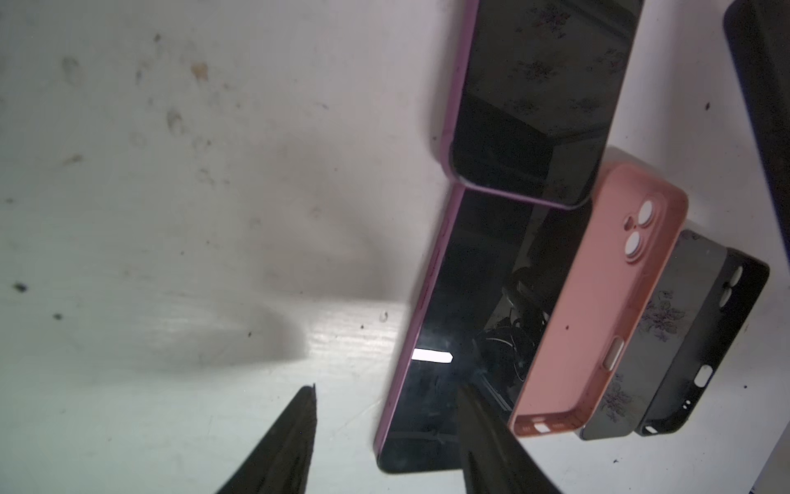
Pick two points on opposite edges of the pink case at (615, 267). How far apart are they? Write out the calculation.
Real span ≈ 15.4 cm
Endpoints: (556, 432), (650, 173)
Span in pixels = √((650 - 556)² + (432 - 173)²) = 276 px
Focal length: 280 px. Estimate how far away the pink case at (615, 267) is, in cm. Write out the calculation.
Distance = focal length × real span / span in pixels = 280 × 15.4 / 276 = 15.6 cm
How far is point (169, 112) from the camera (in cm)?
7.6
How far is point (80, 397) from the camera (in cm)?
8.5
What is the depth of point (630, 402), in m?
0.204
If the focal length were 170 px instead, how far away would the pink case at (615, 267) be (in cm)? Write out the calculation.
Distance = focal length × real span / span in pixels = 170 × 15.4 / 276 = 9.5 cm
